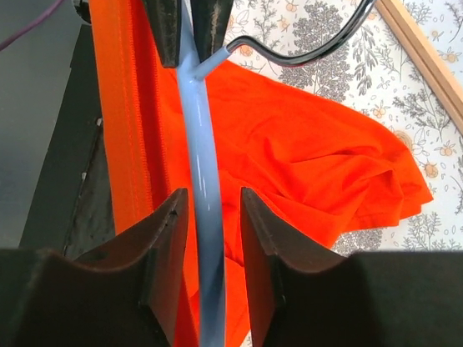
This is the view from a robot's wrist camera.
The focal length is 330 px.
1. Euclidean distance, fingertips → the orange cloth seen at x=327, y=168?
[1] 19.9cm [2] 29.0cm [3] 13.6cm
[2]
